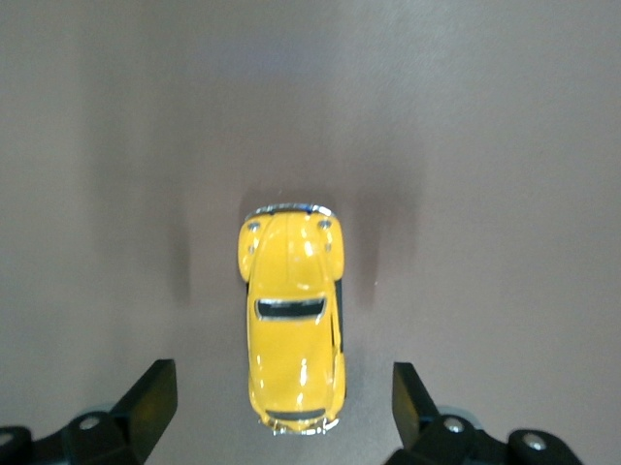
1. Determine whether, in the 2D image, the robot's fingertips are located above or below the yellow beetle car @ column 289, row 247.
The robot's fingertips appear below the yellow beetle car @ column 289, row 247 in the 2D image.
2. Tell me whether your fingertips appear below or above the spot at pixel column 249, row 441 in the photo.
In the photo, the fingertips are above the spot at pixel column 249, row 441.
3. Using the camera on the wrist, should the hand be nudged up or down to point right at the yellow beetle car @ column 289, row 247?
Head up to aim at the yellow beetle car @ column 289, row 247.
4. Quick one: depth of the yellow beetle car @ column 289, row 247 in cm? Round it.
It's about 15 cm away.
